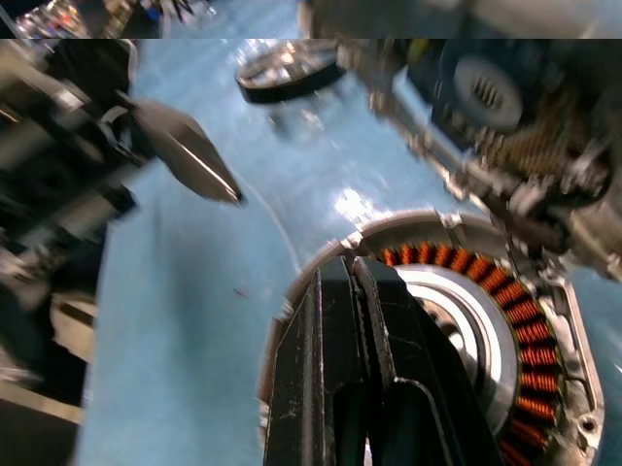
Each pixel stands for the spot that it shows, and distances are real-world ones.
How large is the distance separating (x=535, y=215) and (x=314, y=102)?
0.663 feet

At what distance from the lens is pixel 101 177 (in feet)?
0.511

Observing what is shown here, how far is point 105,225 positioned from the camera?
0.161 meters

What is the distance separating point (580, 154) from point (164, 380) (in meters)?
0.196

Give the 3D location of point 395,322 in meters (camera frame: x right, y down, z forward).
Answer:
(0.016, 0.015, 0.067)

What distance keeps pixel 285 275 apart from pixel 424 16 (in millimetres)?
137

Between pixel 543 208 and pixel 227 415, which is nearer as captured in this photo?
pixel 543 208

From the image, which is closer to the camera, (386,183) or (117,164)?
(117,164)

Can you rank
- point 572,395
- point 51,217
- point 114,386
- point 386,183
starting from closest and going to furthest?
point 572,395 < point 51,217 < point 386,183 < point 114,386

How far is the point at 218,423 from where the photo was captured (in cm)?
16.2

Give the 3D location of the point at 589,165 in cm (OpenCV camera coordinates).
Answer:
(5.0, -1.2, 6.7)

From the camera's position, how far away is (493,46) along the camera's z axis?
2.56 inches

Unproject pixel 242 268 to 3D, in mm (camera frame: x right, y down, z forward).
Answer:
(-34, 18, 209)

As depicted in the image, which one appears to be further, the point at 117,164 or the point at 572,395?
the point at 117,164

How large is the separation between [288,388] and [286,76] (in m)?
0.228

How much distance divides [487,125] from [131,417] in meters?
0.204

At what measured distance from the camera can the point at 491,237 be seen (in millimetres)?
114

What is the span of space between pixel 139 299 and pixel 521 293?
22.2 cm

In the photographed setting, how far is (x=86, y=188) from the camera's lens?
0.154 m

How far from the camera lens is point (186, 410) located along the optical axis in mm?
176

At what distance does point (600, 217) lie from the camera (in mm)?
70

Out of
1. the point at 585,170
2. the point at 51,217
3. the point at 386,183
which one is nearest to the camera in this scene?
the point at 585,170

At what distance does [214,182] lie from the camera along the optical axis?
12.5 centimetres
